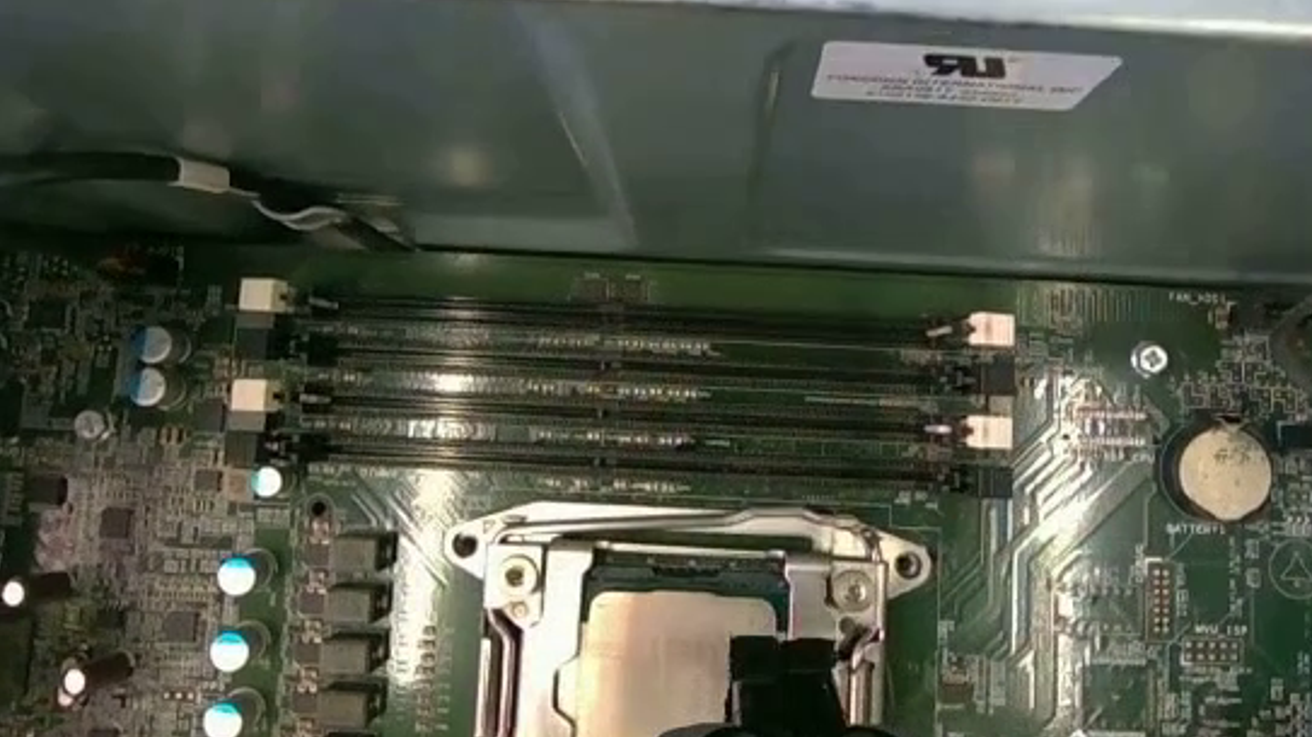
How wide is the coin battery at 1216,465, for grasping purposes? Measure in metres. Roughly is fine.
About 0.02 m.
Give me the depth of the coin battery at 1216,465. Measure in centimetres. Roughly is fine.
It's about 20 cm away.
